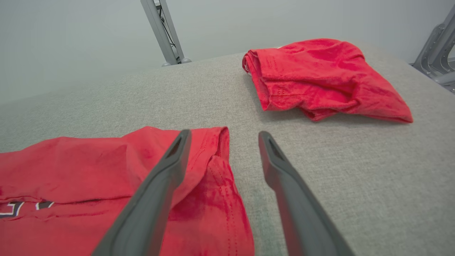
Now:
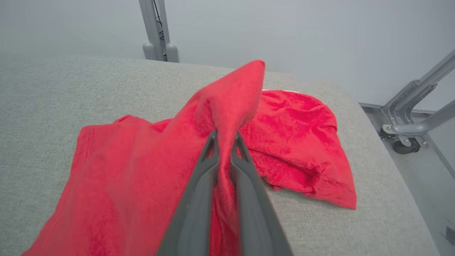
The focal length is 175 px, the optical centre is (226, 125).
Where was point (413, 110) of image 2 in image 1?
[449, 59]
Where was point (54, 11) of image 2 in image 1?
[86, 56]
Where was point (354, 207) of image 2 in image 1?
[410, 119]
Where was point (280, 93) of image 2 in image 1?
[296, 44]
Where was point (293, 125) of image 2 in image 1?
[317, 61]
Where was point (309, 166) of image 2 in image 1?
[345, 80]
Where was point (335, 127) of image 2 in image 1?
[361, 56]
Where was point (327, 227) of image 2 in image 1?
[387, 143]
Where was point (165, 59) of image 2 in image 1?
hidden
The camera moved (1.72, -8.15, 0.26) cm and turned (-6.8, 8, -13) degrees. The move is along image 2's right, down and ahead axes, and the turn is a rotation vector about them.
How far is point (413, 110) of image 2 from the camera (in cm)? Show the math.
Same point in image 1: (449, 59)
Lens distortion: too large to triangulate
Depth ≈ 73.3 cm
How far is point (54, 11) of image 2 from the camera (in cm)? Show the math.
Same point in image 1: (86, 56)
Lens distortion: too large to triangulate
Depth ≈ 49.2 cm
